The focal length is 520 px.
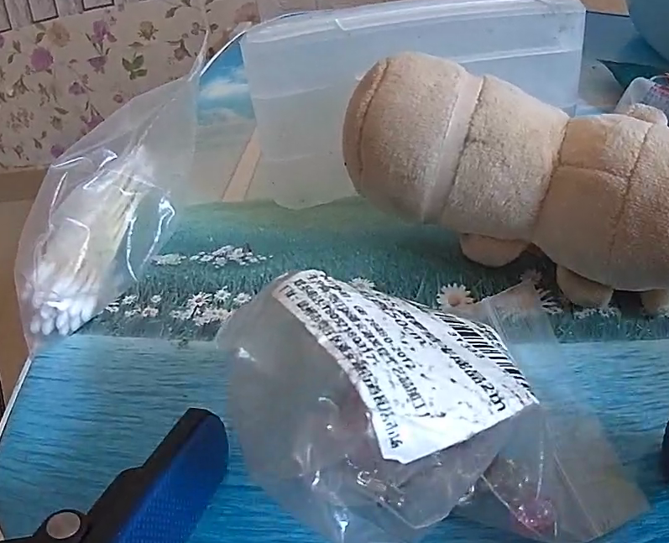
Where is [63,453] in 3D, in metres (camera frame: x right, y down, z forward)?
(-0.079, 0.050, 0.125)

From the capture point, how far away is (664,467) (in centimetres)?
9.4

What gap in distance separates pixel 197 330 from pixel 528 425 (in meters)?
0.095

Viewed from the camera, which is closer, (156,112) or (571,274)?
(571,274)

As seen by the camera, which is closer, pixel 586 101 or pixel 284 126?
pixel 284 126

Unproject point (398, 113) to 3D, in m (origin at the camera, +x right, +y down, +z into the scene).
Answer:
(0.014, -0.037, 0.116)

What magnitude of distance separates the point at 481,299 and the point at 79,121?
115.2cm

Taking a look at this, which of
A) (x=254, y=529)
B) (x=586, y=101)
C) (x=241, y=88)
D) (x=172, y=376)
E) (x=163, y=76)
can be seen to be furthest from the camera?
(x=163, y=76)

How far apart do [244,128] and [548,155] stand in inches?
5.90

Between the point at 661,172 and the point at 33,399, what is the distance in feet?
0.603

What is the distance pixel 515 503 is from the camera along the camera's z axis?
9.8 centimetres

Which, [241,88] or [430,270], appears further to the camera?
[241,88]

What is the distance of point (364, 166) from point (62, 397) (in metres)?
0.112

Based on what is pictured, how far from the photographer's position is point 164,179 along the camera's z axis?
173 mm

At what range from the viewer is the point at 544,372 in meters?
0.119

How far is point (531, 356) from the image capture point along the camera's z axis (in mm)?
123

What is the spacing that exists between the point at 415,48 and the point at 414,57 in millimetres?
26

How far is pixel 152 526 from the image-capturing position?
8.0 centimetres

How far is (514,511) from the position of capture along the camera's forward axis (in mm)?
97

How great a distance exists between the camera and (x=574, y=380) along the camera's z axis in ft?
0.381

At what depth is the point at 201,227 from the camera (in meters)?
0.180

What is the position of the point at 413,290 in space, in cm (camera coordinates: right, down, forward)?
(2.2, 0.5, 14.5)

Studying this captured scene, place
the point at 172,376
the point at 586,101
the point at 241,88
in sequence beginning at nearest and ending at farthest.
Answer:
the point at 172,376 → the point at 586,101 → the point at 241,88
